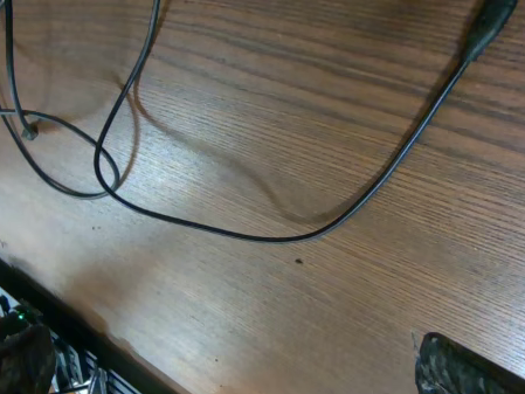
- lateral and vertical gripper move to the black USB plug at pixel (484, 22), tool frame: Right: 4in, then up: 3in.
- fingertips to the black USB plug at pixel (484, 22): 6in.
